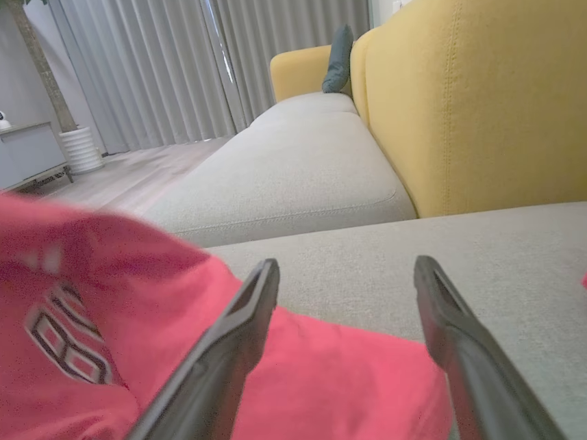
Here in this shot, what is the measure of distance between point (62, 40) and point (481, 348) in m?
4.60

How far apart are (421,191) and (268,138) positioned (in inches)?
24.16

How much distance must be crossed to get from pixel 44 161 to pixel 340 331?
3246 mm

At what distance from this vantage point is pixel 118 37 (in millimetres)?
3598

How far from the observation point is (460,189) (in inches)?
19.78

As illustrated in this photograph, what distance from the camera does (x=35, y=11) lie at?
3322 millimetres

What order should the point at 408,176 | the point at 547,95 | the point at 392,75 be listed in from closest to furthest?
the point at 547,95 → the point at 408,176 → the point at 392,75

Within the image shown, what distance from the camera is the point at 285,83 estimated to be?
2.78m

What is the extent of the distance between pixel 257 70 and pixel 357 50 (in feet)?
6.79

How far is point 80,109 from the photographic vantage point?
12.259 ft

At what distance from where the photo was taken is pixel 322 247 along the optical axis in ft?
1.24

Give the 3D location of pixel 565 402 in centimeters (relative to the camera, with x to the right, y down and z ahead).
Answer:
(14.7, 9.9, 15.6)

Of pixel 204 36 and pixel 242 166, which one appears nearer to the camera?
pixel 242 166

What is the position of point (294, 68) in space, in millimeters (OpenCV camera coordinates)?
(14, -1165, 2684)

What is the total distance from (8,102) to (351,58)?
2.71 meters

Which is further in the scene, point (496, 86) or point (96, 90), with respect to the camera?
point (96, 90)

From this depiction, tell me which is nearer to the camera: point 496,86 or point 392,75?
point 496,86

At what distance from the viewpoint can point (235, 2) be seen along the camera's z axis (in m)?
3.38

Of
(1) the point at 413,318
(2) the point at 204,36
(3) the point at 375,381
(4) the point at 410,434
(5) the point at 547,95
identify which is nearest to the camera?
(4) the point at 410,434

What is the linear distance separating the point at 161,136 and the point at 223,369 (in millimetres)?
4253

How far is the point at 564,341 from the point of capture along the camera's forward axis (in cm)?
18.9

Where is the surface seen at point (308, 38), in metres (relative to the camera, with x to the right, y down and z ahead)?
(0.158, -1.791, 3.444)

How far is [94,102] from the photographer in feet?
12.79
